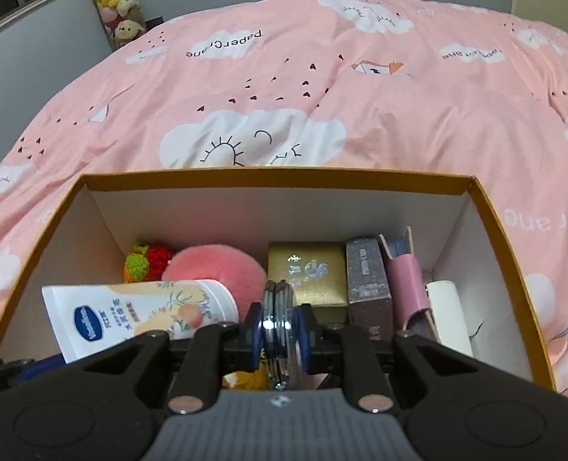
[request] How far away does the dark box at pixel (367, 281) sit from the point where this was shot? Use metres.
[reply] 0.188 m
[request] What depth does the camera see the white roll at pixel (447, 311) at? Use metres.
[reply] 0.184 m
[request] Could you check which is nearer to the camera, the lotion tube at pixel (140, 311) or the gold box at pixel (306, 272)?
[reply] the lotion tube
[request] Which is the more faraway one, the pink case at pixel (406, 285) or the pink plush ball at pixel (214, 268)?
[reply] the pink plush ball
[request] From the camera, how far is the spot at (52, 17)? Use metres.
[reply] 1.136 m
